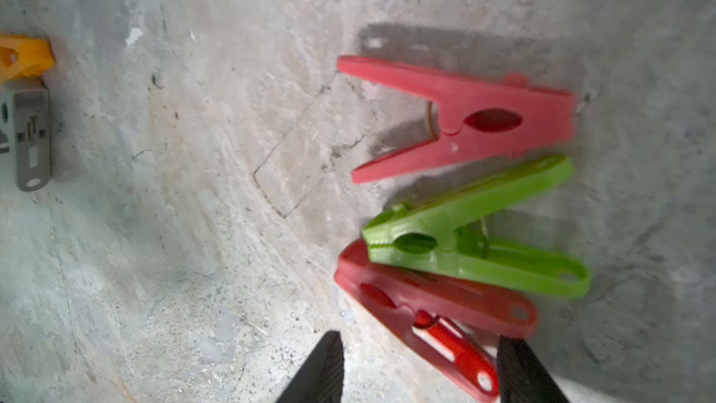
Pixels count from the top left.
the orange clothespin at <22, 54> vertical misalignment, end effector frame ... 5.9 cm up.
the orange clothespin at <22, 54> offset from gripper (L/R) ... 16.4 cm to the left.
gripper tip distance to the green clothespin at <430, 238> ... 3.1 cm.
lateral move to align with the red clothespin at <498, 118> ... 1.9 cm to the right.
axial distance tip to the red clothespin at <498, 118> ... 1.0 cm.
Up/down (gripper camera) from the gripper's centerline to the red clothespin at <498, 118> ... Up.
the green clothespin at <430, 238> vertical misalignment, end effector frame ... 2.9 cm up.
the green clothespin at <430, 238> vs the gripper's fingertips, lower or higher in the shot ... Higher.
